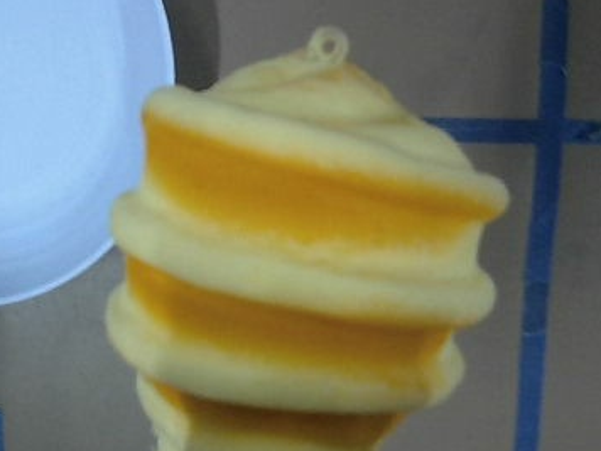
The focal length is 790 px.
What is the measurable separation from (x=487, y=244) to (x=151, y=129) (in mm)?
229

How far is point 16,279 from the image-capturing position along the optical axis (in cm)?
33.3

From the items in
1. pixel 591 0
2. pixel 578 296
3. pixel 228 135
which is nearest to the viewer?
pixel 228 135

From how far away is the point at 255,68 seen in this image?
145 mm

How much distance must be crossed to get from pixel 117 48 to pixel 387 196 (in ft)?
0.744

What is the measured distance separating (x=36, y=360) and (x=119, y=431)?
5.2cm

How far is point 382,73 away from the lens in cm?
32.4

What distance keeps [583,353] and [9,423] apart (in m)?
0.263

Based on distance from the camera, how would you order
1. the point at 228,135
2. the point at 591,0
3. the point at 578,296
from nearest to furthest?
the point at 228,135
the point at 591,0
the point at 578,296

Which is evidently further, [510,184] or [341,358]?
[510,184]

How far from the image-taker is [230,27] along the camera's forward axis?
0.325 meters

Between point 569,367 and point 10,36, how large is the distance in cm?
27.7

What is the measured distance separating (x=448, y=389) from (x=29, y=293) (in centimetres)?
22.8

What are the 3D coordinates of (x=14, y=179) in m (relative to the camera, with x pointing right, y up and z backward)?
(-0.129, 0.021, -0.344)

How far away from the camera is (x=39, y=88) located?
1.096ft

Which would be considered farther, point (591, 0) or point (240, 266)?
point (591, 0)

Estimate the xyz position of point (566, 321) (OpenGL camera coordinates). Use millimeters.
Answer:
(109, -40, -341)

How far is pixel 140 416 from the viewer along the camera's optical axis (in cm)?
36.6

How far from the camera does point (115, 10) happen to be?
0.323 m

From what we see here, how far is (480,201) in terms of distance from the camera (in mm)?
141

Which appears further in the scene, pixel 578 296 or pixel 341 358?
pixel 578 296

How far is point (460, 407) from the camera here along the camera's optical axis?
0.353m

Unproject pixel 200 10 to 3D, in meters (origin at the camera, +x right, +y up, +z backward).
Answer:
(-0.042, 0.090, -0.324)
